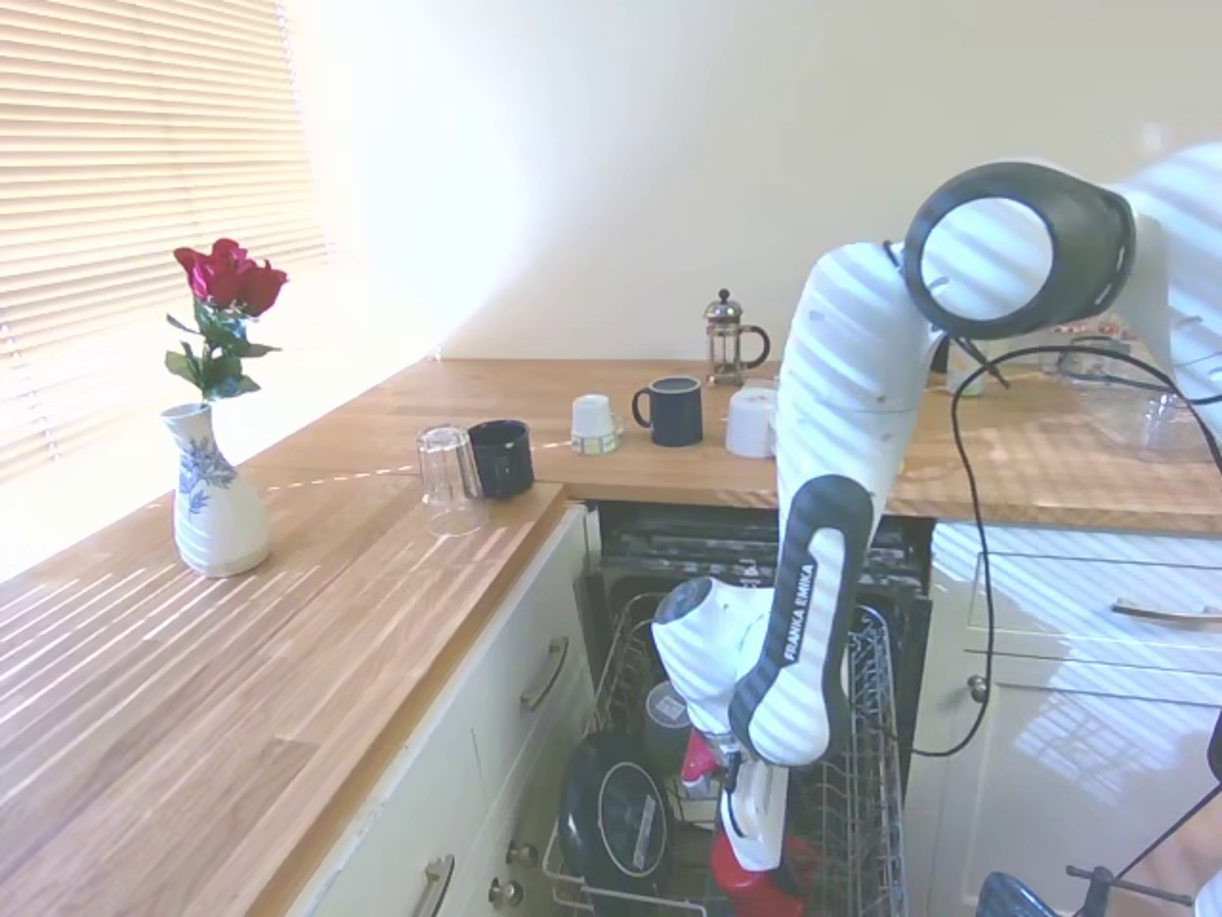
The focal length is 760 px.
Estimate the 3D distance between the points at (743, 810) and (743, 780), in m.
0.033
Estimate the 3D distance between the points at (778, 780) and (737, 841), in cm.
9.6
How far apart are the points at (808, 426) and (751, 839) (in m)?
0.395
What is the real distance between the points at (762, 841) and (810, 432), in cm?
39.1
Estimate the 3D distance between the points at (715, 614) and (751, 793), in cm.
17.4
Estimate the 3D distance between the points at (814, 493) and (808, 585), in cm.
7.2
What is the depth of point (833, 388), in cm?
57.2
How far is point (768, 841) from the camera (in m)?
0.714
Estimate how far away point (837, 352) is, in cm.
56.4
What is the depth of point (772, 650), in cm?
61.1
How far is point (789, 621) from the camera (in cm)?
59.8
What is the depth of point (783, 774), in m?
0.806
